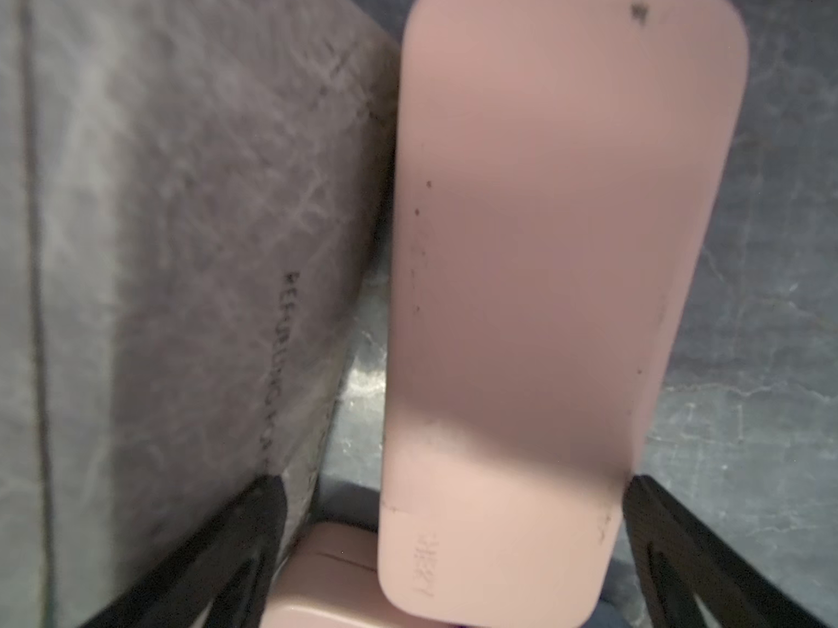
Input: Determine the left-right offset of the grey case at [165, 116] from the fingertips.
Output: left: 3.6 centimeters
Input: Is the grey case higher or lower than the gripper's aim point in the wrist camera, and by what distance?
Output: up: 8.6 centimeters
